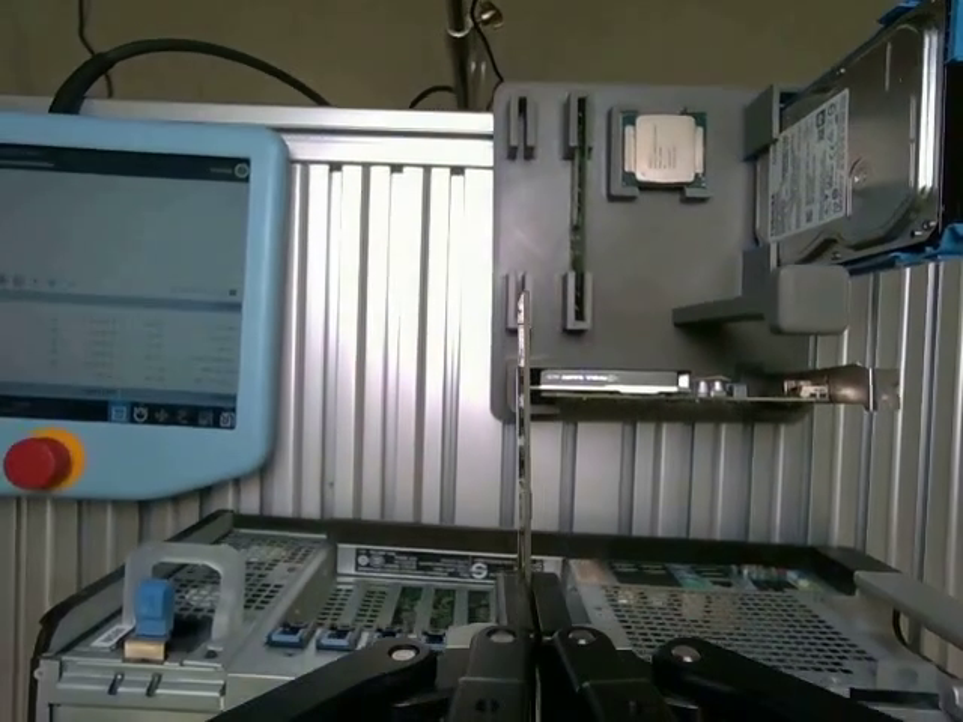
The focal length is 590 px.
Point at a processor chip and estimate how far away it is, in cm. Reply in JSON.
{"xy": [661, 145], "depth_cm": 36.6}
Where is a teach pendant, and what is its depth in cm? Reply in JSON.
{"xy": [130, 301], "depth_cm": 35.4}
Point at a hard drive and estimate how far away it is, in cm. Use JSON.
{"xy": [852, 142], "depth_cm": 27.9}
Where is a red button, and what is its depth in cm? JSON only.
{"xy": [38, 461], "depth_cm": 33.0}
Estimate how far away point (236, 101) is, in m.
1.23
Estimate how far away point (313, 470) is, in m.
0.39
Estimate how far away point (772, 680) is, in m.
0.09
